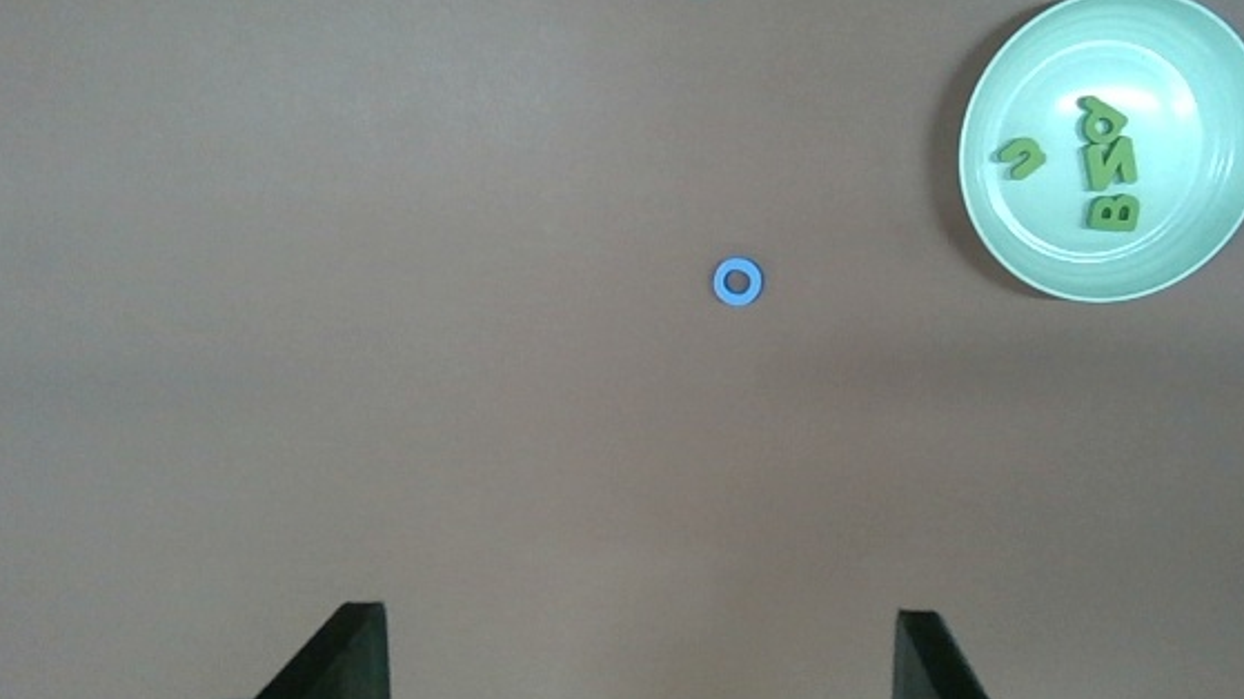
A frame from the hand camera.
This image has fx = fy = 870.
Relative to the camera, the green plate sits at a depth of 56.6 cm.
To fit around the green plate, the fingers should spread 20.0 cm.
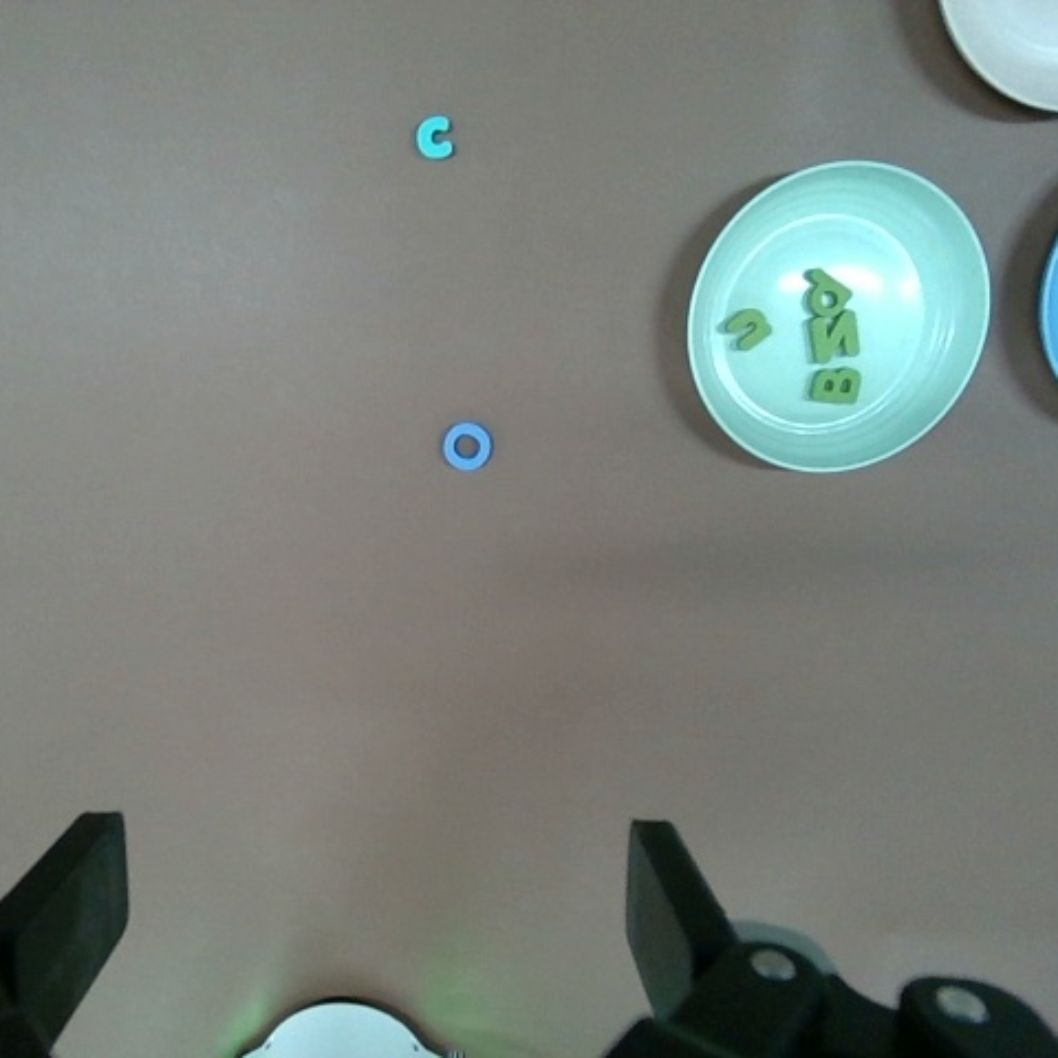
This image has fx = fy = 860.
Relative to the camera, the green plate sits at a depth of 57.3 cm.
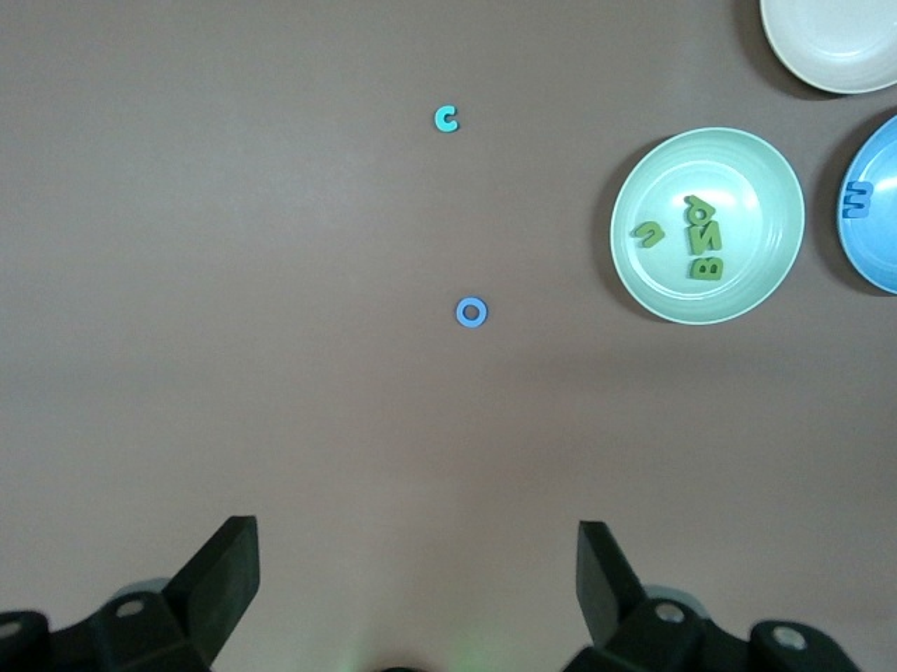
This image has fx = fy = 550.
Relative to the camera, the green plate sits at a depth of 56.8 cm.
